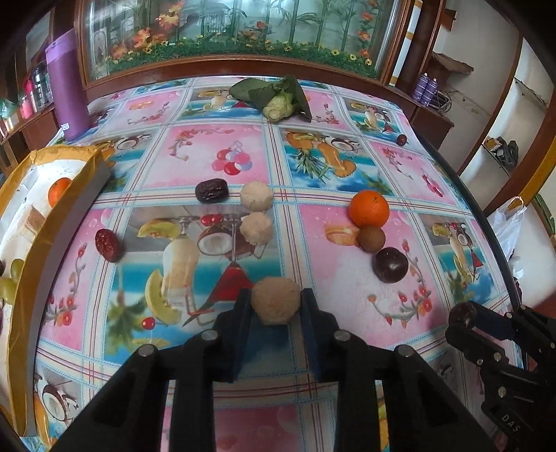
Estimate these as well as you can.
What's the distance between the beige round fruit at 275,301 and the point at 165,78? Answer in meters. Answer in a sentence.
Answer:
As the crow flies, the beige round fruit at 275,301 to the point at 165,78 is 1.234 meters.
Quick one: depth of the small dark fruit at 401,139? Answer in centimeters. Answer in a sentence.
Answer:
In camera coordinates, the small dark fruit at 401,139 has a depth of 29.7 centimeters.
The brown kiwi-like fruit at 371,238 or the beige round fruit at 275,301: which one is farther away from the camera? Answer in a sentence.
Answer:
Out of the brown kiwi-like fruit at 371,238 and the beige round fruit at 275,301, the one further from the camera is the brown kiwi-like fruit.
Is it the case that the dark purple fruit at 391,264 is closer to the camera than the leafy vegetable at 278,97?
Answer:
yep
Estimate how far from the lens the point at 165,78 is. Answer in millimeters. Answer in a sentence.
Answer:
From where the picture was taken, the point at 165,78 is about 767 millimeters away.
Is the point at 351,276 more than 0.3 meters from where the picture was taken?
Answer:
nope
